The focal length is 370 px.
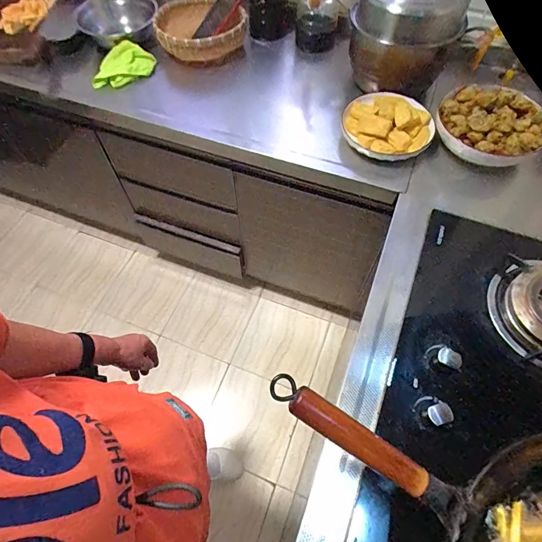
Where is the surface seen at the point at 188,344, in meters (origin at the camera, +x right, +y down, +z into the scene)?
(-0.317, 0.283, 1.429)

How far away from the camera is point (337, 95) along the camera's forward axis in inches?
41.58

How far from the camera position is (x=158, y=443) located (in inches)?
15.69

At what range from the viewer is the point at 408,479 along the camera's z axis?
0.378 meters

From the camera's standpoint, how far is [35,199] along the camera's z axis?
1747 mm

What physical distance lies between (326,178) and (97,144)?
0.741 m

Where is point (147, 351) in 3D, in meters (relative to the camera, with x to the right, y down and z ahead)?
(-0.222, 0.144, 0.670)

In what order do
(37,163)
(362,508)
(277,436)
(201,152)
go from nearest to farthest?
(362,508) → (201,152) → (277,436) → (37,163)

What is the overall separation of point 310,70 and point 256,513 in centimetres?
132.0

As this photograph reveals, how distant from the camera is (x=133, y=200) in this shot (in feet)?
4.613

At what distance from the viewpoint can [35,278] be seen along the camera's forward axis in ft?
5.320

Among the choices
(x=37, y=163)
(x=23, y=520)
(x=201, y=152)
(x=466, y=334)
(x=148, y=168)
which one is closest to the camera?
(x=23, y=520)

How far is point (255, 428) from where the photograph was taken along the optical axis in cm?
129.0

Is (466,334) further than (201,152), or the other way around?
(201,152)

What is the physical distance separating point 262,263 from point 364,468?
895mm

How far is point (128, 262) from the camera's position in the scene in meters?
1.597

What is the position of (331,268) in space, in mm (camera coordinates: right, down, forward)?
(213, -9, 1323)

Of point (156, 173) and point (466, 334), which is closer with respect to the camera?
point (466, 334)

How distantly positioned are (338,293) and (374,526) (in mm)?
908

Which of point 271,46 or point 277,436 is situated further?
point 277,436

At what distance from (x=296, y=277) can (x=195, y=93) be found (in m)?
0.697

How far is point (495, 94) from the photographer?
2.538ft

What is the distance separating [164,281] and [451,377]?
1.199 meters
